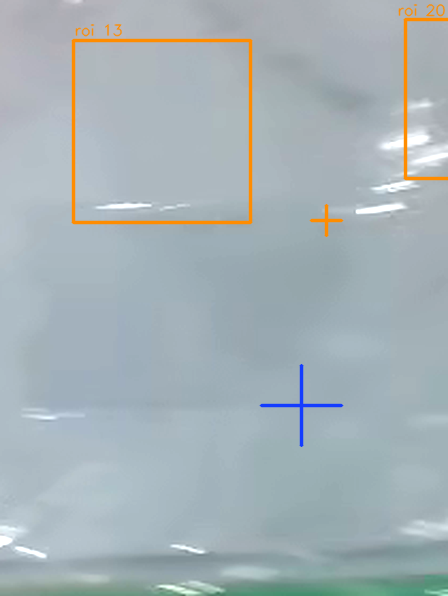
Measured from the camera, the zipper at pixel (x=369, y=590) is 367 millimetres away.
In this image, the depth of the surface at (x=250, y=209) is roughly 402 millimetres.
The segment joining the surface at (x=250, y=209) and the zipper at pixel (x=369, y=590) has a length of 122 millimetres.
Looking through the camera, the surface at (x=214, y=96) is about 413 millimetres away.
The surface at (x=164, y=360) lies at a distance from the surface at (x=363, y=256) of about 69 millimetres.
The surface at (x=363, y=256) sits 398 millimetres from the camera.
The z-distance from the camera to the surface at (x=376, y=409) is 383 millimetres.
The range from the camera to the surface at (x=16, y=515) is 372 millimetres.
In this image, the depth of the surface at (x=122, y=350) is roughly 388 millimetres.
